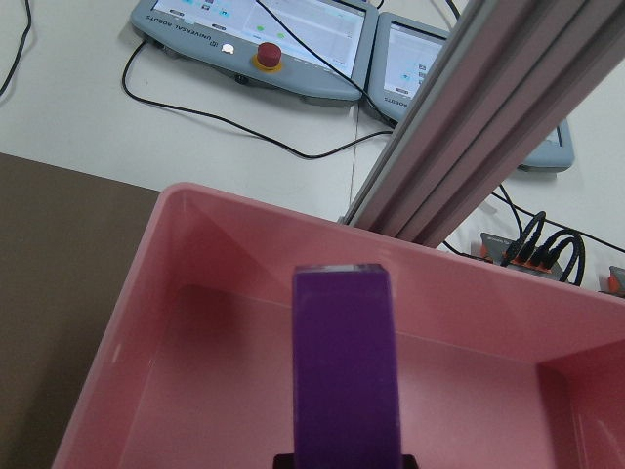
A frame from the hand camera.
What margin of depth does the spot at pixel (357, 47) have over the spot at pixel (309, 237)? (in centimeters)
37.6 cm
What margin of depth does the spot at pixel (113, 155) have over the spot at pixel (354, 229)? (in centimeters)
23.1 cm
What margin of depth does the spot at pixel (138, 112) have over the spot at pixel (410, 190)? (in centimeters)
25.1 cm
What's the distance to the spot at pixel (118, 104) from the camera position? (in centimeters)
51.5 cm
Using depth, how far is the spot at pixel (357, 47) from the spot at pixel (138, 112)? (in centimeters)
31.0 cm
